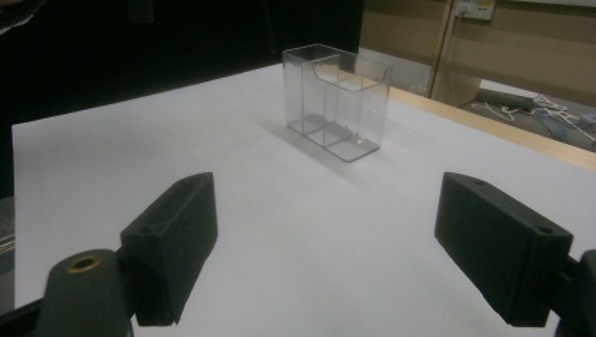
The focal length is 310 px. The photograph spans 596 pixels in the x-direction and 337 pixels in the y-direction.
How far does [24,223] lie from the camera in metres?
0.280

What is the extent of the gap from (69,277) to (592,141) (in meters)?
2.296

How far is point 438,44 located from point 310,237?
5.479 ft

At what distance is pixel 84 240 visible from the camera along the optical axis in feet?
0.859

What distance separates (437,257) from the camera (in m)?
0.241

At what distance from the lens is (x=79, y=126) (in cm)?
43.3

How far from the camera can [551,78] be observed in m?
1.341

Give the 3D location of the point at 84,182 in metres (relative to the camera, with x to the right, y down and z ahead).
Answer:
(-0.231, 0.015, 0.329)

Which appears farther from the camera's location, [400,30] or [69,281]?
[400,30]

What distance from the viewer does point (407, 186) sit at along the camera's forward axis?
31.5cm

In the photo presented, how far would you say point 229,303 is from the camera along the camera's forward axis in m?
0.212

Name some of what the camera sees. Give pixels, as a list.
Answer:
- clear box (336, 102)

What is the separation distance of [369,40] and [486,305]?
1946 millimetres

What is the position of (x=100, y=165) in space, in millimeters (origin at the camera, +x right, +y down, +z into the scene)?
(-229, -3, 354)

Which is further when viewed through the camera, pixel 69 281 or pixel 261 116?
pixel 261 116

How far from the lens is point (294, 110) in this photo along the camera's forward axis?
39.8 centimetres

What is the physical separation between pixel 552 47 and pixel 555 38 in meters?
0.034

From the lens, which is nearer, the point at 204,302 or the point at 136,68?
the point at 204,302
